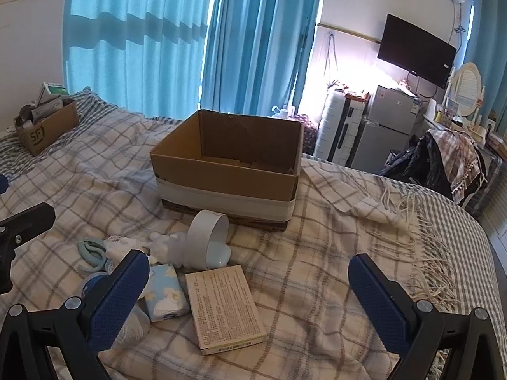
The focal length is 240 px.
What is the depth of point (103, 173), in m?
0.459
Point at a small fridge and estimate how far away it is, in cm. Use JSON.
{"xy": [387, 127], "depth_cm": 163.6}
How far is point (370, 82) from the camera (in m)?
1.789
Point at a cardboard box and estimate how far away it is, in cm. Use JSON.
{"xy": [222, 146], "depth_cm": 51.2}
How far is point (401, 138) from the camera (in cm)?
163.4
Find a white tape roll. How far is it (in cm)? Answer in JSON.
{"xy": [205, 251], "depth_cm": 28.1}
